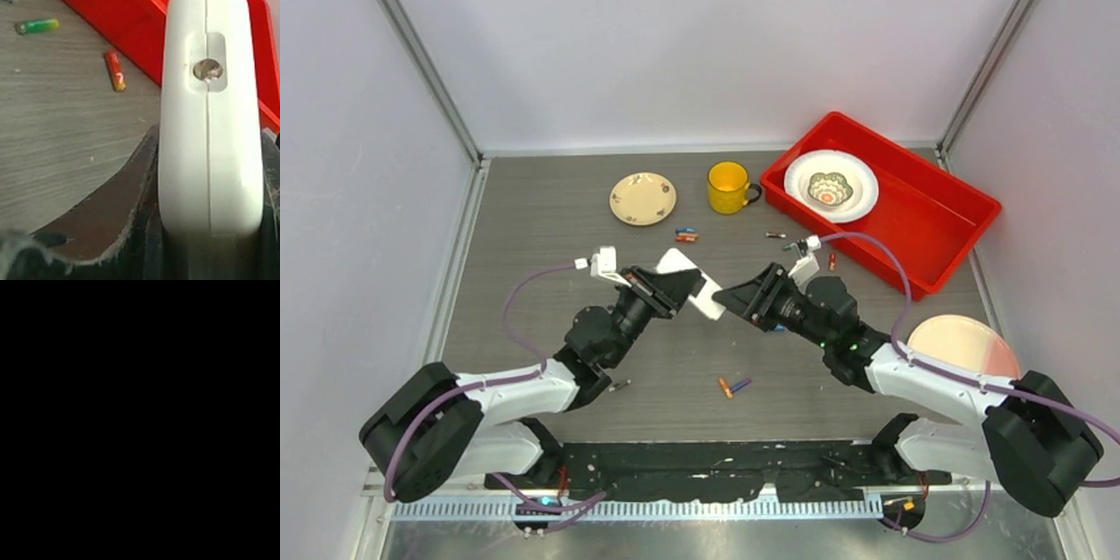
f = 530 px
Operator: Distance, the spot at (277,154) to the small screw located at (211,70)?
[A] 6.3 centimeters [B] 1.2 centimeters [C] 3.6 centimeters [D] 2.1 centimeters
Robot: C
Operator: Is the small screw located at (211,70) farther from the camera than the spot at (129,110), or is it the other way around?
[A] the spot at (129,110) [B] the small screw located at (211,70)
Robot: A
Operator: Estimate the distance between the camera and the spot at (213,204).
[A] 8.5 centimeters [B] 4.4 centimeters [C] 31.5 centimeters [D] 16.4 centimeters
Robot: A
